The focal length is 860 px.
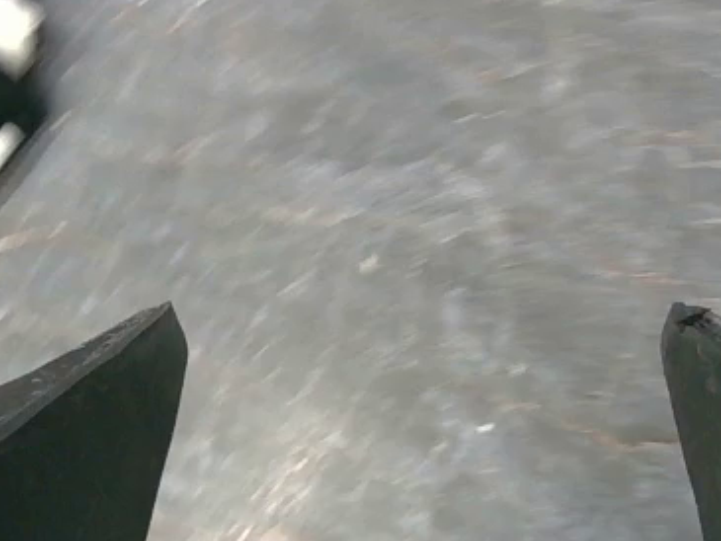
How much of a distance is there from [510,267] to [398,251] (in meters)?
0.045

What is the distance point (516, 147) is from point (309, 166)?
88 mm

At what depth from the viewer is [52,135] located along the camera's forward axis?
1.319ft

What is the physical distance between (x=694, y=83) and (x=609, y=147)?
1.76 inches

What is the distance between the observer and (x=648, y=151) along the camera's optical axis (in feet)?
1.078

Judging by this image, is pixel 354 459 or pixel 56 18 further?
pixel 56 18

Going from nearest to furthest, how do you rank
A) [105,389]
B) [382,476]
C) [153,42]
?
[105,389] < [382,476] < [153,42]

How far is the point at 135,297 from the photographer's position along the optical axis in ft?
1.185

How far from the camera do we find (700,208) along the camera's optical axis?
316mm

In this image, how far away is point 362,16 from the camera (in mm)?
385

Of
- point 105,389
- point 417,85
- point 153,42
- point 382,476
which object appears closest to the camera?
point 105,389

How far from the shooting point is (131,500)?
5.07 inches

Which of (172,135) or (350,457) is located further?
(172,135)

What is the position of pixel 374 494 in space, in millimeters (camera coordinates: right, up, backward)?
(6, -80, -309)

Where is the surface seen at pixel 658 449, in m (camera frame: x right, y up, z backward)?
(0.103, -0.062, -0.290)

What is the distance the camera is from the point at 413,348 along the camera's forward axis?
0.324 metres

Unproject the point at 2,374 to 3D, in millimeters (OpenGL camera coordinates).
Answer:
(-145, -42, -364)

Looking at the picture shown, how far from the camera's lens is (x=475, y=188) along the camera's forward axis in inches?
13.45

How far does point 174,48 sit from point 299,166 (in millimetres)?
94

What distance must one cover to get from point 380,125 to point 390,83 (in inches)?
0.82

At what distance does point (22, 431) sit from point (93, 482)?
0.072 feet

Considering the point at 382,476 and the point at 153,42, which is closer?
the point at 382,476

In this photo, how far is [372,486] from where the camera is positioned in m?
0.310
